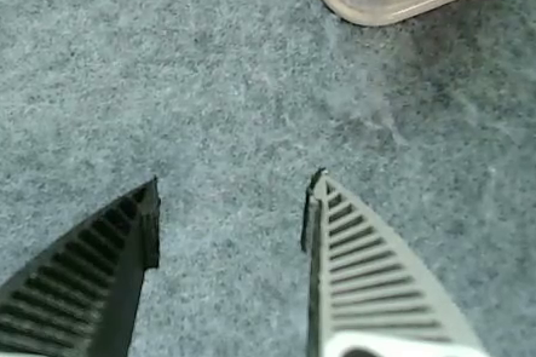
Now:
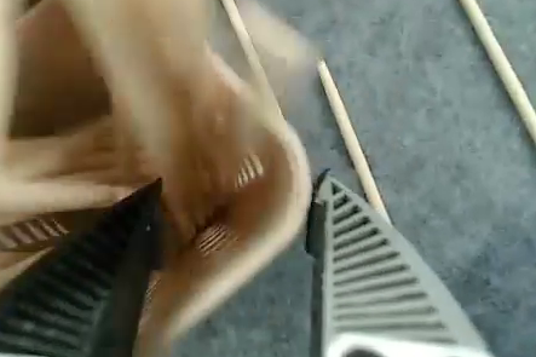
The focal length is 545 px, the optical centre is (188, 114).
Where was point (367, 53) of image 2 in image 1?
out of view
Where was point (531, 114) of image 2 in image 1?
out of view
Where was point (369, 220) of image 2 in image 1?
on the gripper
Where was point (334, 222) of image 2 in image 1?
on the gripper
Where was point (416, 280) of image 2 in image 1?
on the gripper
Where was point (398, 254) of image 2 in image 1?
on the gripper
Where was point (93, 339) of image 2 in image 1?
on the gripper
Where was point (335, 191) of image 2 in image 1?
on the gripper
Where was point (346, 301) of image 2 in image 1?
on the gripper
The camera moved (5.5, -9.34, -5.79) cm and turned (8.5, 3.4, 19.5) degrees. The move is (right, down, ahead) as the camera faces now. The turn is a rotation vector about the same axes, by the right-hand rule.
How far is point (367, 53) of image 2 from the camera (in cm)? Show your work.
In image 1: out of view, so can't triangulate
Depth by eye ≈ 26.0 cm
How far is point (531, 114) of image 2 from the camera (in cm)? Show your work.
In image 1: out of view, so can't triangulate
Depth by eye ≈ 24.6 cm
